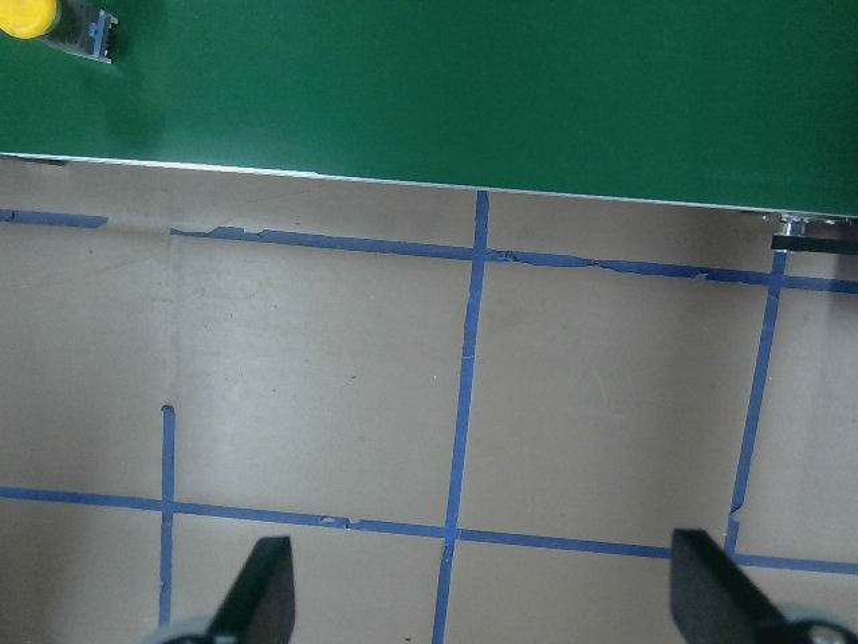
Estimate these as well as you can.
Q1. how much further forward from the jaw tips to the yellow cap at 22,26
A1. 21 cm.

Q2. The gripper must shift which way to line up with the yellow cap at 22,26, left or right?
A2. Left.

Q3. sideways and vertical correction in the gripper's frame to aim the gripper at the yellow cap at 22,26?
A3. Left 24 cm, up 20 cm.

